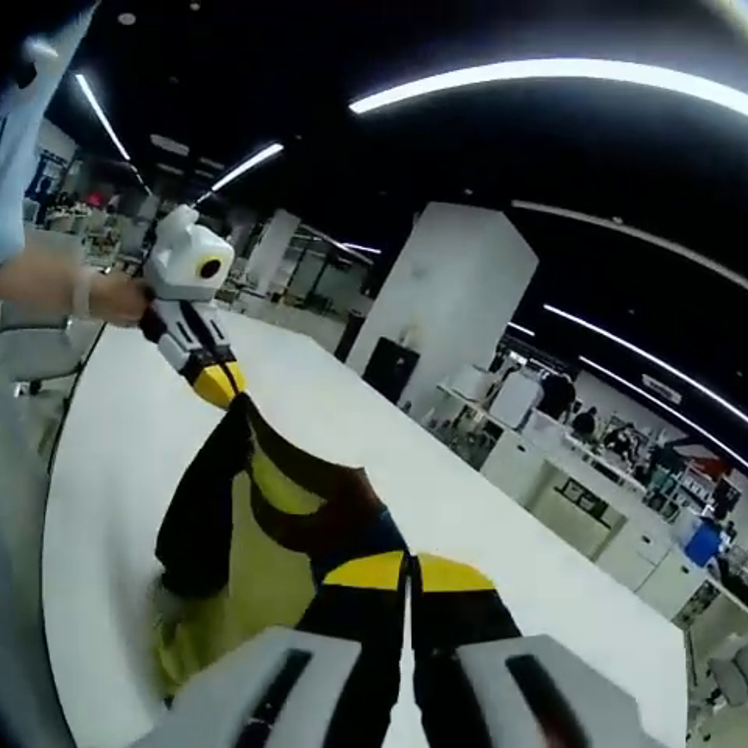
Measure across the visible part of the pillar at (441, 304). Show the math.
True span ≈ 129.0 cm
Edge pixels: (389, 277), (499, 336)
Span in pixels = √((499 − 389)² + (336 − 277)²) = 125 px
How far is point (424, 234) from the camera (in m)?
3.067
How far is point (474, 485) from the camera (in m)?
1.012
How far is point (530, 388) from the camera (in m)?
2.345
